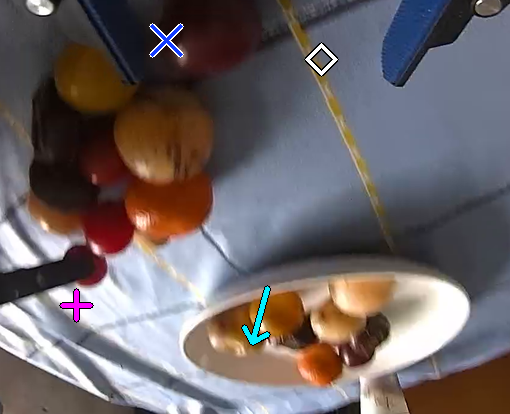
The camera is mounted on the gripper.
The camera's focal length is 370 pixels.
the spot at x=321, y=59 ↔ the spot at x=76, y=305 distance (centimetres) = 31.3
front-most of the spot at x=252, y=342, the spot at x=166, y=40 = spot at x=166, y=40
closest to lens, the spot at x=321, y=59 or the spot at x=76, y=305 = spot at x=321, y=59
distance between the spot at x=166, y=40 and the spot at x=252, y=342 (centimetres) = 22.4
